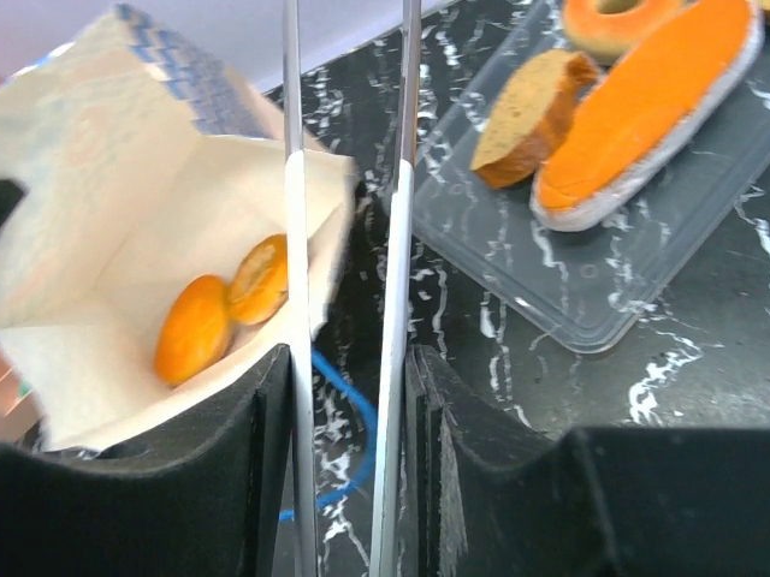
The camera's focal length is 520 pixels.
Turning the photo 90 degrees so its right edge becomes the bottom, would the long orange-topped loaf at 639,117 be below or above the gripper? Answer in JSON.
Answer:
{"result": "below"}
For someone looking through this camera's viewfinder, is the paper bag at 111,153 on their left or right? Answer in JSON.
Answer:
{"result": "left"}
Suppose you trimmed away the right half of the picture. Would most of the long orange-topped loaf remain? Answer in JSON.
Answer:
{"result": "no"}
